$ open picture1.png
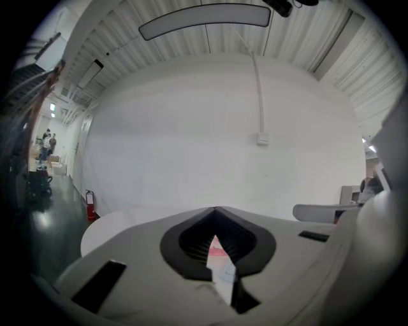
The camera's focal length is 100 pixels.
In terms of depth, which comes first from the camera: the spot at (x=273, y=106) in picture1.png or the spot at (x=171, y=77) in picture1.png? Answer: spot at (x=273, y=106) in picture1.png
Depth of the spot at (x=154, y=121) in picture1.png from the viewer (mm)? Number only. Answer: 812
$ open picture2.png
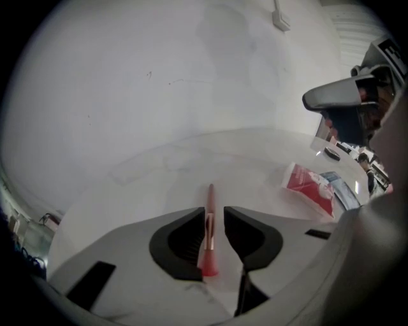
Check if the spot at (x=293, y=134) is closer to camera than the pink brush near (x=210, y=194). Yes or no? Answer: no
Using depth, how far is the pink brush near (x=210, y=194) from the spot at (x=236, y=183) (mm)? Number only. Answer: 48
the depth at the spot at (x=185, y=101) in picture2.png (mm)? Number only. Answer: 265
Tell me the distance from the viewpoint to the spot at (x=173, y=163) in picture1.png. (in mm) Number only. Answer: 722
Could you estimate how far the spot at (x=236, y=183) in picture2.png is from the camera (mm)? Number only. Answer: 156
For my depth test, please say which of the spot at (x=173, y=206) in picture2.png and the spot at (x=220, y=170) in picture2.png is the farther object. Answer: spot at (x=220, y=170) in picture2.png
